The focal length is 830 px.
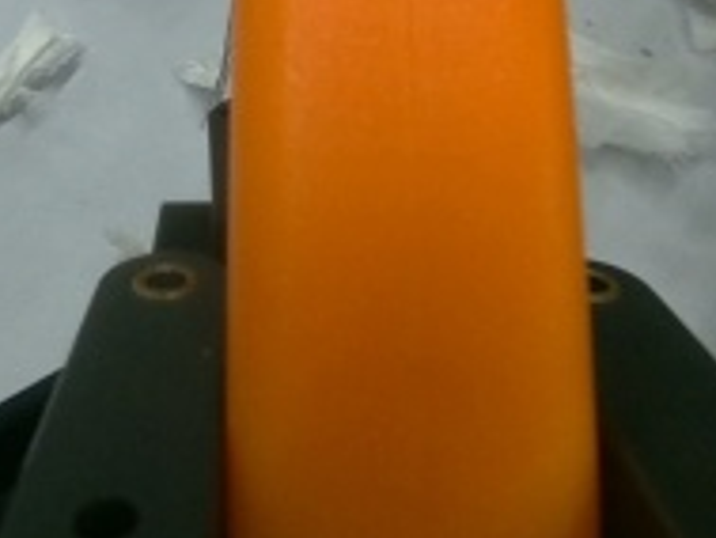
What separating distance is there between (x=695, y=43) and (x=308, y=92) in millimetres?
210

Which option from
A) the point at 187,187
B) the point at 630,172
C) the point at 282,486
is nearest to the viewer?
the point at 282,486

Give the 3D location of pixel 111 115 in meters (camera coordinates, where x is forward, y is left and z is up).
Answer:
(0.206, 0.064, 0.040)

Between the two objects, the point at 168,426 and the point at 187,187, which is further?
the point at 187,187

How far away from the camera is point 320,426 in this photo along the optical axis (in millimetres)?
64

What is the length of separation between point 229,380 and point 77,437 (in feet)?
0.04

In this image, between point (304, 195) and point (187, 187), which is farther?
point (187, 187)

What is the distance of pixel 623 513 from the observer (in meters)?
0.07

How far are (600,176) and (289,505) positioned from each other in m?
0.18

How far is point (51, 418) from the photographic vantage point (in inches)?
2.57

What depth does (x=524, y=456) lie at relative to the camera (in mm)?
65

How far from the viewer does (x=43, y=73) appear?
0.677ft

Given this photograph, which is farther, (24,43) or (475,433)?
(24,43)

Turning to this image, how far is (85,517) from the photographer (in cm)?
5.7

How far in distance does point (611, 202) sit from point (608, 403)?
15.7cm

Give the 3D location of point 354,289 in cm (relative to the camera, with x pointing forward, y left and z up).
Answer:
(6.5, 0.1, -0.2)

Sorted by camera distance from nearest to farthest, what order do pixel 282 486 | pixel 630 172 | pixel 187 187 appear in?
pixel 282 486 → pixel 187 187 → pixel 630 172

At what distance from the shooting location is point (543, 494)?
0.213ft

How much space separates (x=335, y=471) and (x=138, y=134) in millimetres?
160

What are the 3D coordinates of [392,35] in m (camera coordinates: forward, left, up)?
(0.069, -0.003, 0.019)

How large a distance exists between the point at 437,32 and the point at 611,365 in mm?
34

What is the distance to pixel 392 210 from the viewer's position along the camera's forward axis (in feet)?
0.22

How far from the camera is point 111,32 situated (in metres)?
0.22
